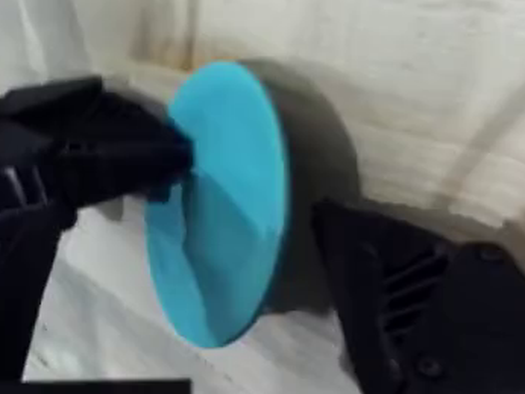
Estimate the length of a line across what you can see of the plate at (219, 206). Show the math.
True size ≈ 11.0 cm
Opposite edges: (209, 348), (225, 63)
Apparent size = √((225 - 209)² + (348 - 63)²) = 285 px
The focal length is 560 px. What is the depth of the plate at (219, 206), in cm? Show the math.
Distance from the camera = focal length × true size / apparent size = 560 × 11.0 / 285 = 21.6 cm
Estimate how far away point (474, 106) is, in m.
0.174
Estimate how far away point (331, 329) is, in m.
0.222
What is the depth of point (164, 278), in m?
0.255
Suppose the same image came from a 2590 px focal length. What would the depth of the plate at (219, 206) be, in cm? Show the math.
Distance from the camera = focal length × true size / apparent size = 2590 × 11.0 / 285 = 100.0 cm
